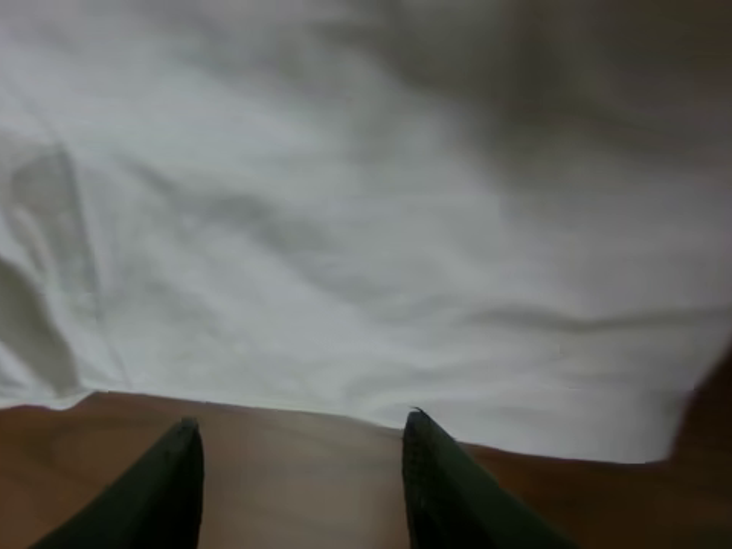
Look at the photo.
- Relative to the gripper, where exactly is the white fabric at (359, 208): left/right, above/below, ahead/behind, in inches?
- right by 0.8 inches, then up by 0.8 inches, then forward by 3.8 inches
